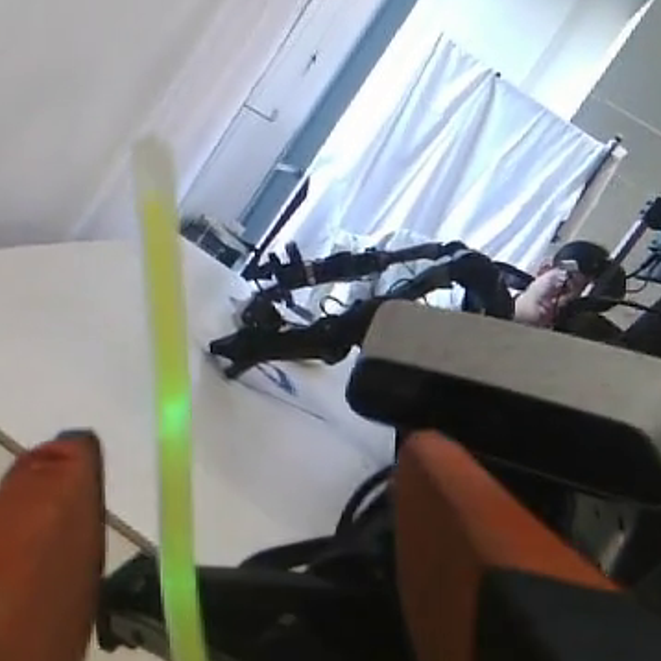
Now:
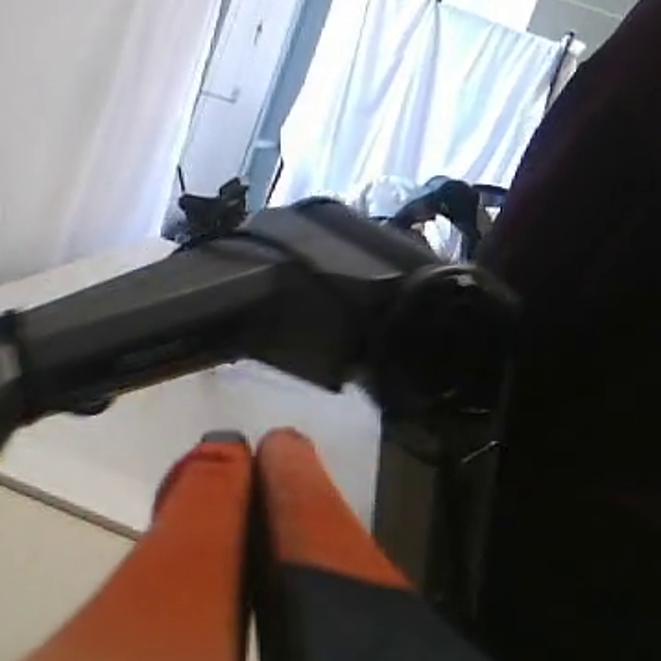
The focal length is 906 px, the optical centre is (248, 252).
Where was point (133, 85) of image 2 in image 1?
[194, 84]
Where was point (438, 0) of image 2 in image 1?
[497, 75]
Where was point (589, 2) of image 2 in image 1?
[637, 114]
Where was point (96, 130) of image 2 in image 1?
[150, 118]
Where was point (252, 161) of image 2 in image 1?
[270, 181]
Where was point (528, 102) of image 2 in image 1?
[561, 194]
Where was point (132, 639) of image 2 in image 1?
on the gripper
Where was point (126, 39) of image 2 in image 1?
[201, 37]
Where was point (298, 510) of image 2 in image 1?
on the gripper
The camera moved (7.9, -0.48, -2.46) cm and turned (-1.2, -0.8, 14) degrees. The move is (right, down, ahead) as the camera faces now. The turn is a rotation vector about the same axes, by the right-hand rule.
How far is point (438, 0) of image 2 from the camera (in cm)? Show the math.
In image 1: (497, 75)
Lens distortion: small
Without the rotation = (497, 75) rotated by (1.2, 0.8, -14) degrees = (459, -2)
Parallax in x = 459 - 438 = 21 px
Pixels from centre = 459 - 248 = 211 px
Depth = (focal length · move right - pixels from centre · move ahead) / parallax = (906 · 7.9 - 211 · (-2.46)) / 21 = (7157.4 - (-519.06)) / 21 = 7676.46 / 21 = 365.5 cm
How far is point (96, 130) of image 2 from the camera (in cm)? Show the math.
In image 1: (150, 118)
Lens distortion: small
Without the rotation = (150, 118) rotated by (1.2, 0.8, -14) degrees = (131, 125)
Parallax in x = 131 - 96 = 35 px
Pixels from centre = 131 - 248 = -117 px
Depth = (focal length · move right - pixels from centre · move ahead) / parallax = (906 · 7.9 - (-117) · (-2.46)) / 35 = (7157.4 - 287.82) / 35 = 6869.58 / 35 = 196.3 cm
